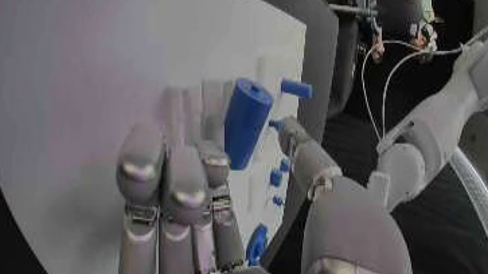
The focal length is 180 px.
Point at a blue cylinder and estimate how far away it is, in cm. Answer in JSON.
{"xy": [249, 122], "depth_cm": 14.1}
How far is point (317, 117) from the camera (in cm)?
53.7
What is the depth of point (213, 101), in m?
0.151
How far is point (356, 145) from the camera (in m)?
1.798
